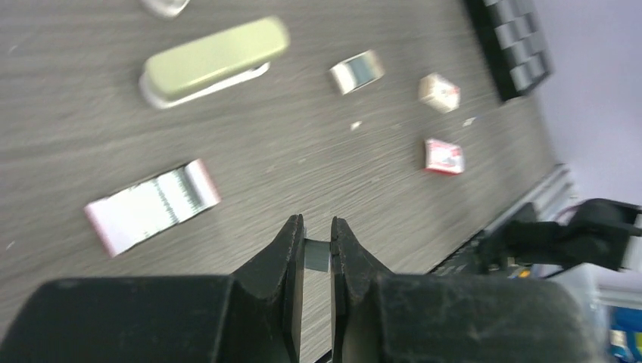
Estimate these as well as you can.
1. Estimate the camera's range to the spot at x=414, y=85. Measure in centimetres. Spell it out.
forty-two centimetres
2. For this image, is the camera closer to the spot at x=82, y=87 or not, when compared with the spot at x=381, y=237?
yes
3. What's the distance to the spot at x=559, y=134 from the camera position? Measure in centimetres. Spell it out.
sixty-eight centimetres
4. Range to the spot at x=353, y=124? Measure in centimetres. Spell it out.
thirty-five centimetres
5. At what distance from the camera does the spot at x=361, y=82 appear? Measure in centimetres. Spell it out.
thirty-five centimetres
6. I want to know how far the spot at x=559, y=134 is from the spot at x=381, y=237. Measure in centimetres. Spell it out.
fifty-six centimetres
